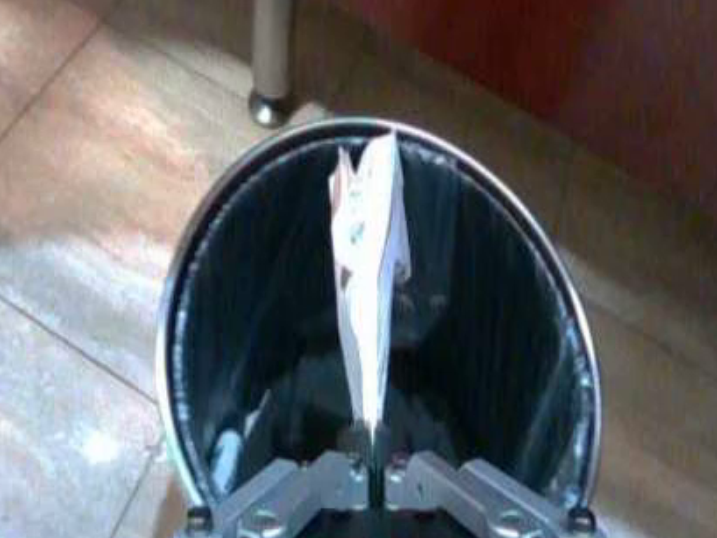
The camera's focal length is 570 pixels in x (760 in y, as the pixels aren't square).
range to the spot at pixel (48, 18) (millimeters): 702
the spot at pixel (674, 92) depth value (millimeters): 437
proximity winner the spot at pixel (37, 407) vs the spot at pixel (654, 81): spot at pixel (654, 81)
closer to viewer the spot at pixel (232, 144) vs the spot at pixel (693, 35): spot at pixel (693, 35)
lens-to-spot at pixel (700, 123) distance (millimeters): 444
